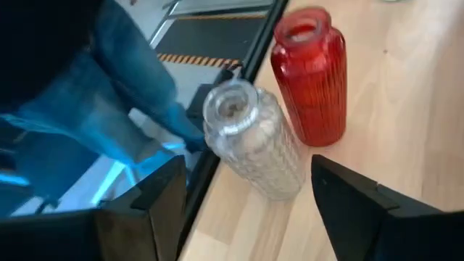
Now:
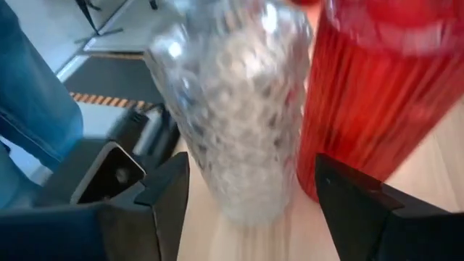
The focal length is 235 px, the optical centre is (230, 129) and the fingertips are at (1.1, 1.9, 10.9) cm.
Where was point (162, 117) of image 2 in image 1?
[241, 72]
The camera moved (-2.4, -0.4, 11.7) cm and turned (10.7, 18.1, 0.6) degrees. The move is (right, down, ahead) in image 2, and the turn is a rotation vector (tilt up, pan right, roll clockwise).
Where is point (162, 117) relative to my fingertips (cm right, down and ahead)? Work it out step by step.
Match in image 1: (241, 72)
Lens distortion: small
Without the rotation = (241, 72) rotated by (-10.7, -18.1, -0.6) degrees = (165, 116)
Parallax in x = 165 − 162 = 3 px, too small to triangulate
Depth ≈ 20.2 cm
Right of the camera = (x − centre x) × depth ÷ focal length = (162 − 230) × 20.2 ÷ 235 = -5.8 cm
Down from the camera = (y − centre y) × depth ÷ focal length = (117 − 129) × 20.2 ÷ 235 = -1.0 cm
Offset = (right, down, depth) − fingertips = (-5.8, -1.0, 20.2) − (1.1, 1.9, 10.9) = (-6.9, -2.9, 9.3) cm
If I closed now, would that point be between the fingertips? no
